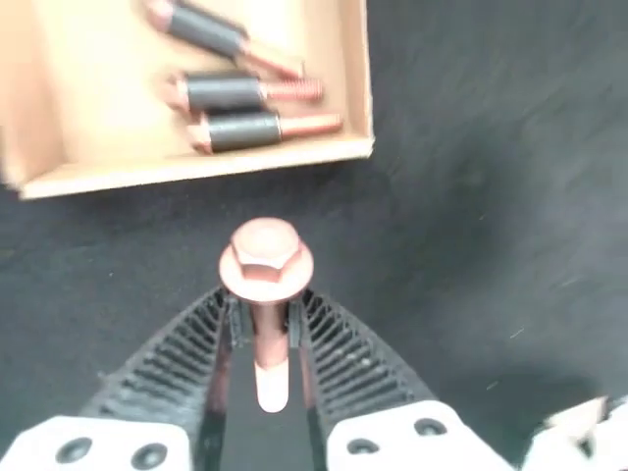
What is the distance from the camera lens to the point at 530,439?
0.939ft

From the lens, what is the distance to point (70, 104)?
0.744 feet

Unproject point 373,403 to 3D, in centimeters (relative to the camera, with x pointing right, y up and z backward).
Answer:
(1.1, -3.2, -8.4)

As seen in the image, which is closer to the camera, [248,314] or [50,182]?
[248,314]

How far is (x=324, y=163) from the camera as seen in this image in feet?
0.789

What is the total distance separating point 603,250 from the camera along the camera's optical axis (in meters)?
0.257

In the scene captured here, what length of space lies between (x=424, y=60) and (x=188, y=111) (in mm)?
122

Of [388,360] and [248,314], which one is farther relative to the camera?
[248,314]

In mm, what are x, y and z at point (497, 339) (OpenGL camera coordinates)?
(112, -62, -270)

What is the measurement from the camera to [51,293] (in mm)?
255

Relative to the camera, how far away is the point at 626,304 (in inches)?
10.47

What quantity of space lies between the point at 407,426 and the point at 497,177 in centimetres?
20.0

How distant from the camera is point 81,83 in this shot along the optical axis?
0.225 m

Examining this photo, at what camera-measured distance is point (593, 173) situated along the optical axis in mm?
245

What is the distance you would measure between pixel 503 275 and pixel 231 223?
161mm

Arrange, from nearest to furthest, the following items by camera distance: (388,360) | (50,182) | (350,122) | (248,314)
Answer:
(388,360) → (248,314) → (50,182) → (350,122)

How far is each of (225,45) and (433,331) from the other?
0.645 feet

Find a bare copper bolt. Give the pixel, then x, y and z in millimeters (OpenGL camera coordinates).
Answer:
(266,266), at (-11, -7, -105)
